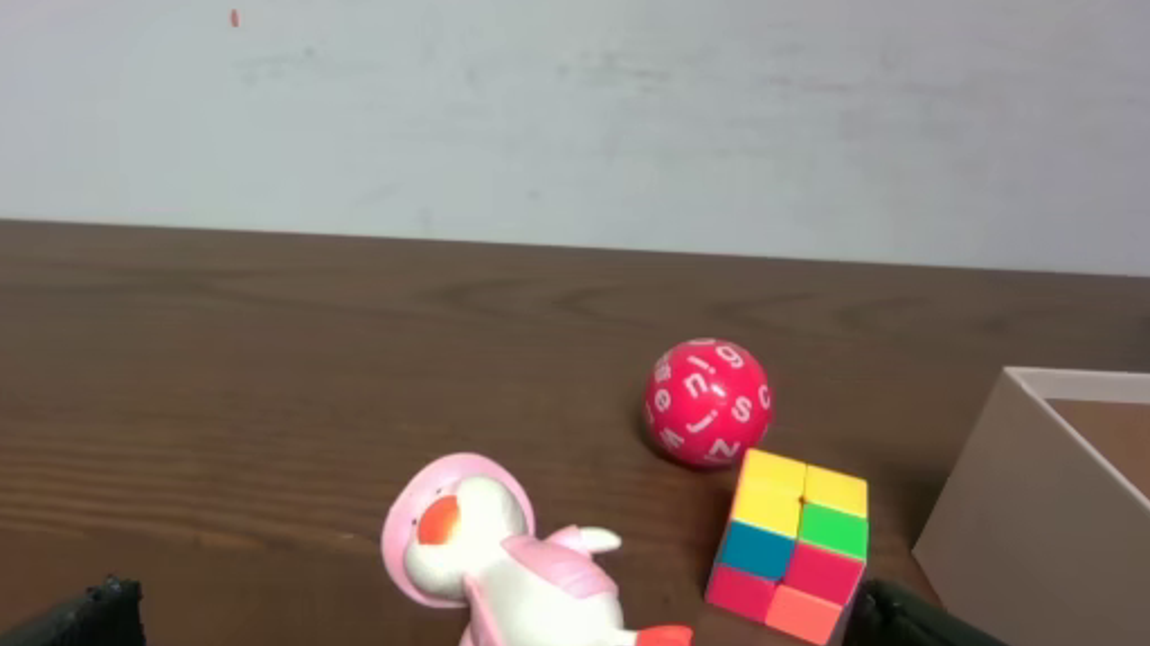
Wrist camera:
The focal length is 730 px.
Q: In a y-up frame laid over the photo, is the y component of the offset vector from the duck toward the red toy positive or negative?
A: positive
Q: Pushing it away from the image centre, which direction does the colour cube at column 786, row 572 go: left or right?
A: right
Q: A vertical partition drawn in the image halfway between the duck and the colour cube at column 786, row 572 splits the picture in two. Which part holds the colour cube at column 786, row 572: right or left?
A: right
